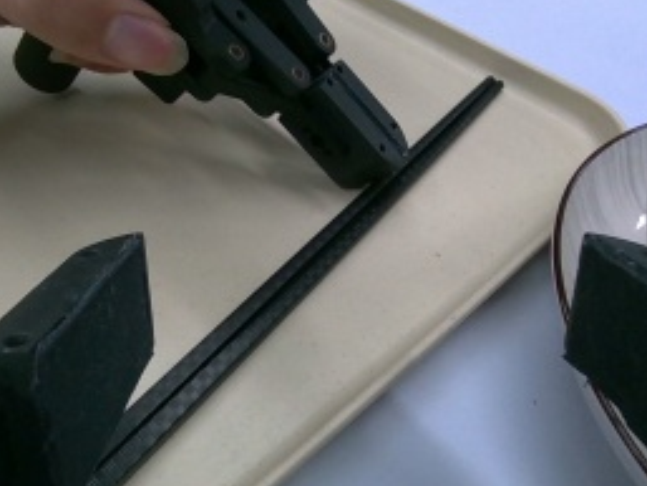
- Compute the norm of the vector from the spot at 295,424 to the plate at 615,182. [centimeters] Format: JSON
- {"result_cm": 11.9}
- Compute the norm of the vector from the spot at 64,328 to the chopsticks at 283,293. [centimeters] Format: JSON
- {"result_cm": 9.7}
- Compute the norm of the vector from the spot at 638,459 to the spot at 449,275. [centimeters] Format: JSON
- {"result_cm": 8.3}
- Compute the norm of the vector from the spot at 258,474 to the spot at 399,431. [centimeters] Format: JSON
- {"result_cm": 3.7}
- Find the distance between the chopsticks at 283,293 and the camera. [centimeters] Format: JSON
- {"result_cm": 16.2}
